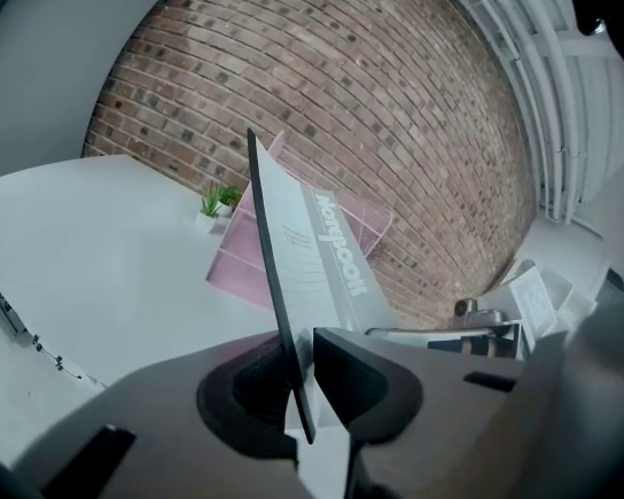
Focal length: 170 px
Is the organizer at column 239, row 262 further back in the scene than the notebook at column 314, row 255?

Yep.

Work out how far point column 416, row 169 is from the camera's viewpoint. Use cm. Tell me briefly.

67.5 cm.

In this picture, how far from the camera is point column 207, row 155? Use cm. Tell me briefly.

Point column 207, row 155 sits about 48.8 cm away.

